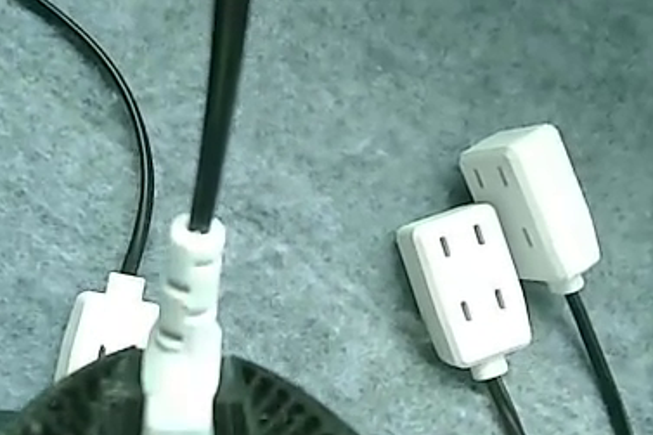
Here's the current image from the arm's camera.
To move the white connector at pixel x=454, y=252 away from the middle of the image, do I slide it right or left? Right
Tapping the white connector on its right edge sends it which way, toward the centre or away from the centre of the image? Toward the centre
